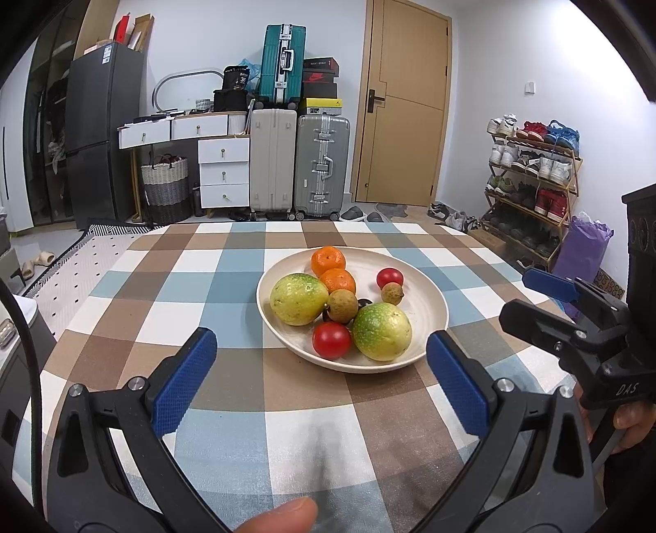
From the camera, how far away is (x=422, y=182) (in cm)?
277.8

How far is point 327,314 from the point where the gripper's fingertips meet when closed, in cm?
13.1

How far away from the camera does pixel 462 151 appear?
240.8cm

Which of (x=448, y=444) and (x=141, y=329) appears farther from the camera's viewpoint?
(x=141, y=329)

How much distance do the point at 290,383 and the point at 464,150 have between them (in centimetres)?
304.6

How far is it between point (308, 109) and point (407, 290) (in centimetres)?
201.9

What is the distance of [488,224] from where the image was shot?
1.683 meters

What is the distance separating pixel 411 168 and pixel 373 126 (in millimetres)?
682

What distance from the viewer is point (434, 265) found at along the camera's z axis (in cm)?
42.5

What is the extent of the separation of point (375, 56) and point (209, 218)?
2291 mm

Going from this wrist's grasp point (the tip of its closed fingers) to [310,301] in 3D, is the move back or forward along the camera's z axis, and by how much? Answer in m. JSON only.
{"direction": "forward", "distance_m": 0.113}

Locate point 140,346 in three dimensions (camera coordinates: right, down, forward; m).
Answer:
(-0.192, 0.095, 0.205)

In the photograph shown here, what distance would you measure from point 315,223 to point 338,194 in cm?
158.1

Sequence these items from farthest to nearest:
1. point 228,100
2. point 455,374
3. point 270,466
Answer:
1. point 228,100
2. point 270,466
3. point 455,374

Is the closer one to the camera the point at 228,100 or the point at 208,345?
the point at 208,345

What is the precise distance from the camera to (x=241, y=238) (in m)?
0.459

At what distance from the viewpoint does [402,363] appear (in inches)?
7.64

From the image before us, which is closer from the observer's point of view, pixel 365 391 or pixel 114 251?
pixel 365 391

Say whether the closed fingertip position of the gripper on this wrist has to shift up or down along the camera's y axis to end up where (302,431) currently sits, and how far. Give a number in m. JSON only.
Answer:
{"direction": "down", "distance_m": 0.101}

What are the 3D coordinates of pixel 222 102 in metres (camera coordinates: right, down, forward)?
(-0.806, -1.269, 1.678)

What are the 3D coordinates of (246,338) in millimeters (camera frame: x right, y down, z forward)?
(-78, 85, 247)

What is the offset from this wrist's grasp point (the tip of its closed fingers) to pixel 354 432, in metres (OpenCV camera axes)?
(0.027, 0.105, 0.033)

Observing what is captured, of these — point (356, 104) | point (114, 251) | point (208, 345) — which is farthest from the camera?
point (356, 104)

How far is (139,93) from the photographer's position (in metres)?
1.502

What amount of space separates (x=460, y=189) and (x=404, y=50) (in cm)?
172.4

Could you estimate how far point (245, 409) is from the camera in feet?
0.569

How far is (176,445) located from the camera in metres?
0.127
